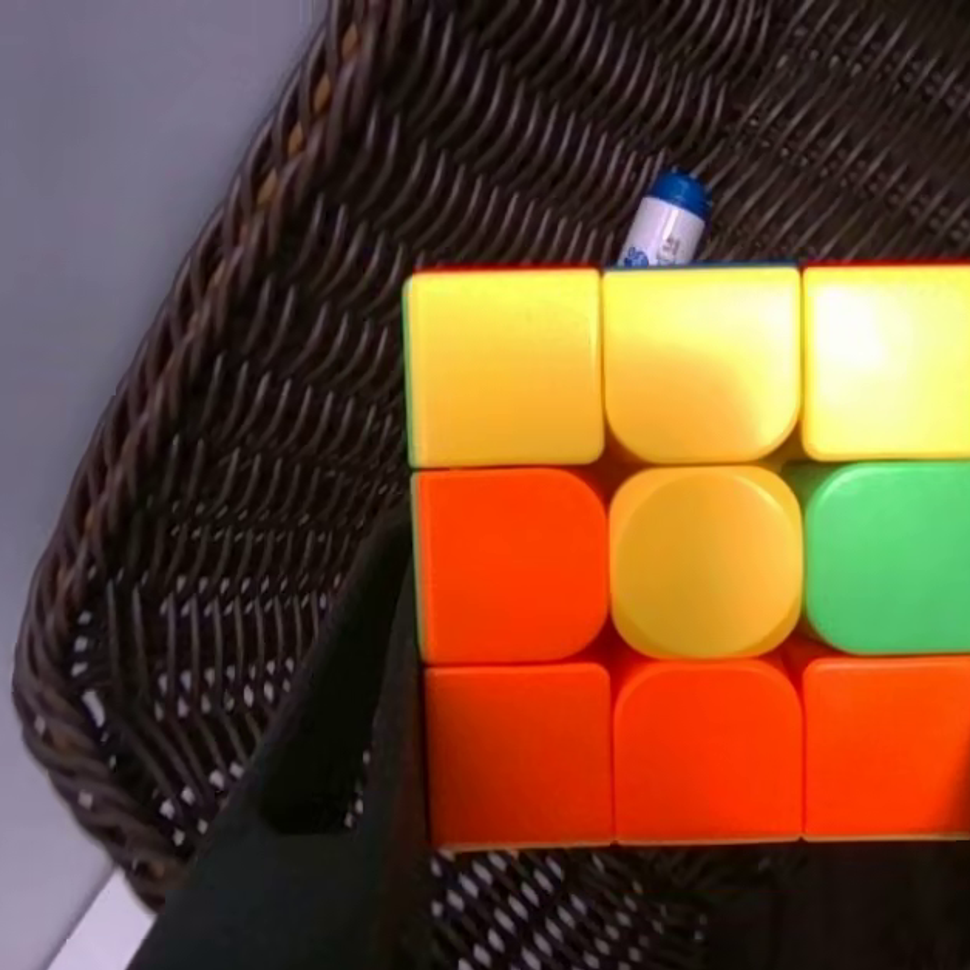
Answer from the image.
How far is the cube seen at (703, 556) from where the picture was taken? Estimated at 10.5 centimetres.
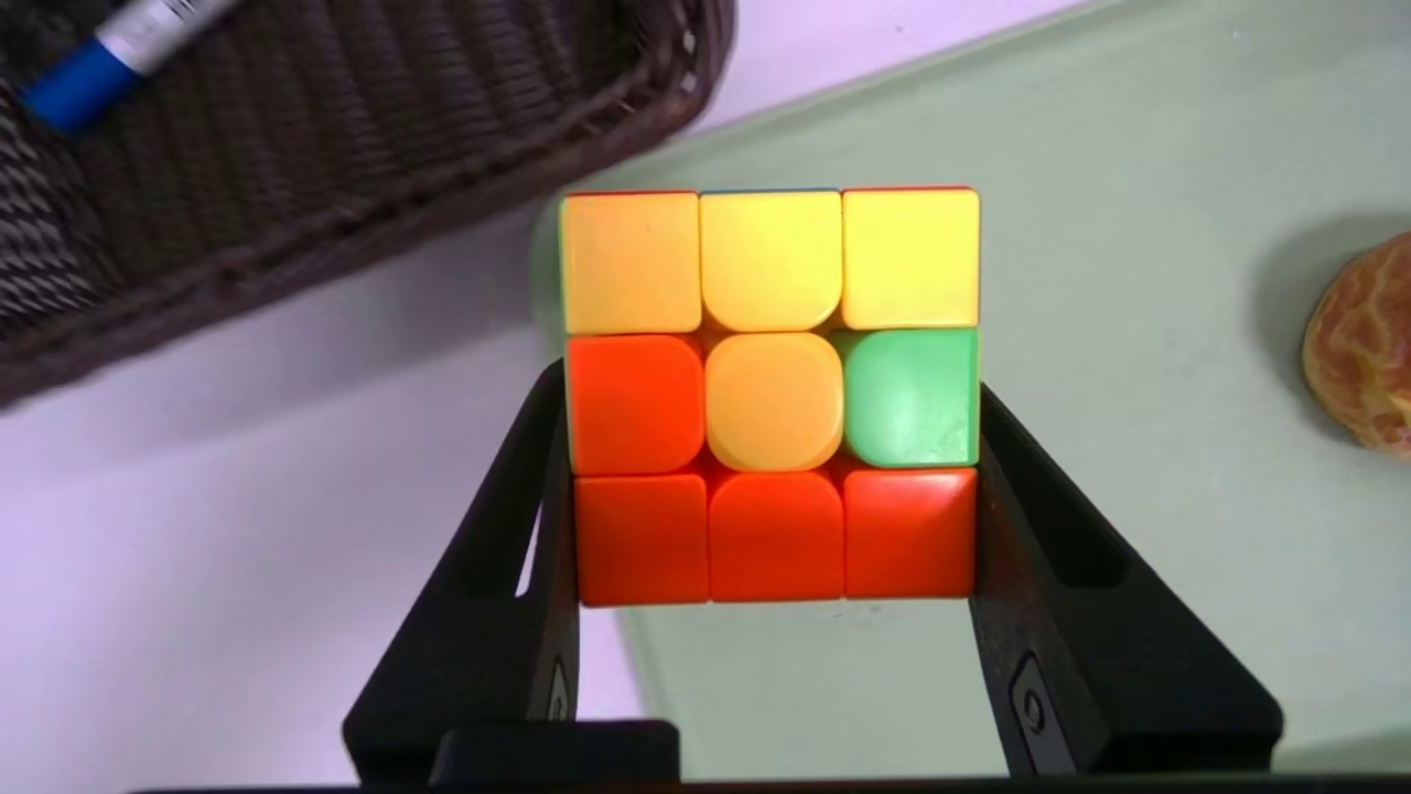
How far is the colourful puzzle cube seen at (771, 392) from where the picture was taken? Estimated at 10.7 centimetres.
